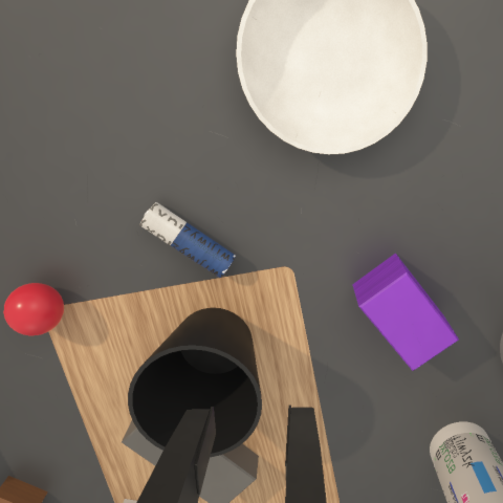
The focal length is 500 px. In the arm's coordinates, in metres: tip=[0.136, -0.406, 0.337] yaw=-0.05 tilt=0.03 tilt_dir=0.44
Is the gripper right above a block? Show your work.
Block: pixel (403, 312)
Where the gripper would land: (279, 201)
Error right in the picture ≈ 0.089 m
Error up in the picture ≈ -0.075 m
Picture right, in the arm's axes = (cos(yaw), sin(yaw)) = (cos(-0.05), sin(-0.05)) = (0.999, -0.050)
Picture up, in the arm's axes = (-sin(yaw), cos(yaw)) = (0.050, 0.999)
Move = error right × picture right + error up × picture up = 0.089 × (0.999, -0.050) + (-0.075) × (0.050, 0.999) = (0.085, -0.079) m
Target = tip + move = (0.136, -0.406) + (0.085, -0.079) = (0.221, -0.485) m
Distance to move = √(0.085² + (-0.079)²) = 0.116 m
Lined up (within 0.02 m)? 0.116 ≥ 0.02, so no
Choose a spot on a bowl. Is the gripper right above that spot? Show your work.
Bowl: pixel (331, 68)
Where the gripper would land: (279, 201)
Error right in the picture ≈ 0.039 m
Error up in the picture ≈ 0.093 m
Picture right, in the arm's axes = (cos(yaw), sin(yaw)) = (cos(-0.05), sin(-0.05)) = (0.999, -0.050)
Picture up, in the arm's axes = (-sin(yaw), cos(yaw)) = (0.050, 0.999)
Move = error right × picture right + error up × picture up = 0.039 × (0.999, -0.050) + 0.093 × (0.050, 0.999) = (0.044, 0.091) m
Target = tip + move = (0.136, -0.406) + (0.044, 0.091) = (0.180, -0.315) m
Distance to move = √(0.044² + 0.091²) = 0.101 m
Lined up (within 0.02 m)? 0.101 ≥ 0.02, so no
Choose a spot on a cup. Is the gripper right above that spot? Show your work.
Cup: pixel (200, 380)
Where the gripper would land: (279, 201)
Error right in the picture ≈ -0.069 m
Error up in the picture ≈ -0.145 m
Picture right, in the arm's axes = (cos(yaw), sin(yaw)) = (cos(-0.05), sin(-0.05)) = (0.999, -0.050)
Picture up, in the arm's axes = (-sin(yaw), cos(yaw)) = (0.050, 0.999)
Move = error right × picture right + error up × picture up = -0.069 × (0.999, -0.050) + (-0.145) × (0.050, 0.999) = (-0.076, -0.141) m
Target = tip + move = (0.136, -0.406) + (-0.076, -0.141) = (0.060, -0.547) m
Distance to move = √((-0.076)² + (-0.141)²) = 0.160 m
Lined up (within 0.02 m)? 0.160 ≥ 0.02, so no
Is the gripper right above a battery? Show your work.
Battery: pixel (187, 239)
Where the gripper would land: (279, 201)
Error right in the picture ≈ -0.067 m
Error up in the picture ≈ -0.022 m
Picture right, in the arm's axes = (cos(yaw), sin(yaw)) = (cos(-0.05), sin(-0.05)) = (0.999, -0.050)
Picture up, in the arm's axes = (-sin(yaw), cos(yaw)) = (0.050, 0.999)
Move = error right × picture right + error up × picture up = -0.067 × (0.999, -0.050) + (-0.022) × (0.050, 0.999) = (-0.068, -0.019) m
Target = tip + move = (0.136, -0.406) + (-0.068, -0.019) = (0.068, -0.425) m
Distance to move = √((-0.068)² + (-0.019)²) = 0.071 m
Lined up (within 0.02 m)? 0.071 ≥ 0.02, so no
